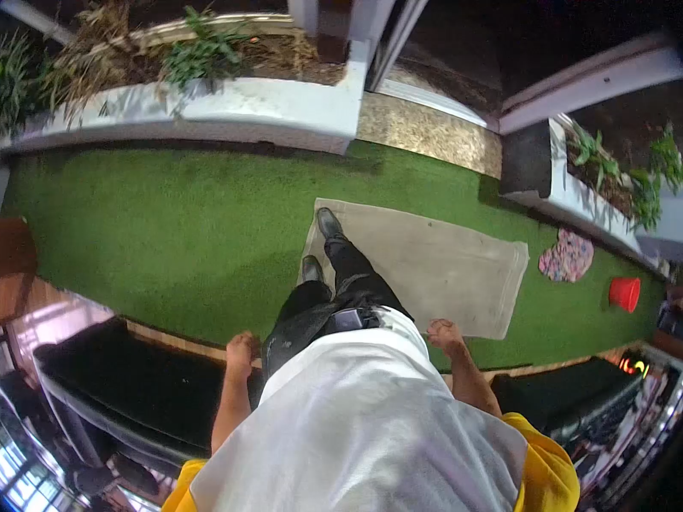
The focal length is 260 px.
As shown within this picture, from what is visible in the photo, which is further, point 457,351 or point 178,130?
point 178,130

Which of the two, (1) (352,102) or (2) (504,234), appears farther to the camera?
(2) (504,234)

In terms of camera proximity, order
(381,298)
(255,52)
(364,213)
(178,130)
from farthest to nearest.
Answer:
(364,213)
(178,130)
(255,52)
(381,298)

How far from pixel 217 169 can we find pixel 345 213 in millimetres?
709

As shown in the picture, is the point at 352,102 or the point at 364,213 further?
the point at 364,213

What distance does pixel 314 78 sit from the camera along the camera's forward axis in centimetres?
77.1

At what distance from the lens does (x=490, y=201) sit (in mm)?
1378

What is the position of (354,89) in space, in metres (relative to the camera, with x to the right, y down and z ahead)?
(0.053, -0.583, 0.790)

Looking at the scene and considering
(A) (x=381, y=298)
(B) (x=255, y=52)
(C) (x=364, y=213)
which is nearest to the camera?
(A) (x=381, y=298)

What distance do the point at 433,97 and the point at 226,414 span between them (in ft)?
5.302

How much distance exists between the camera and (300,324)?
505mm

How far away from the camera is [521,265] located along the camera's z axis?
1445 millimetres

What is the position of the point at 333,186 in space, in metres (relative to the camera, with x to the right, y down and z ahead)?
(-0.039, -0.343, 1.274)

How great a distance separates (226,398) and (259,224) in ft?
3.125

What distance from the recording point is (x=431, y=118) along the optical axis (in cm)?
125.0

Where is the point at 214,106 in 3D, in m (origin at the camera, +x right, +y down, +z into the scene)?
(-0.441, -0.528, 0.740)

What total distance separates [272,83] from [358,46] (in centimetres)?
34.9

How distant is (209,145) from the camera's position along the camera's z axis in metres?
1.176

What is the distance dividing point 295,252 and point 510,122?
1.477 meters

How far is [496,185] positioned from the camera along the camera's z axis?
1375 millimetres

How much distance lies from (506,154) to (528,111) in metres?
0.325

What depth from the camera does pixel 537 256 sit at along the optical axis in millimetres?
1476

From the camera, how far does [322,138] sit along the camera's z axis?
3.451 feet
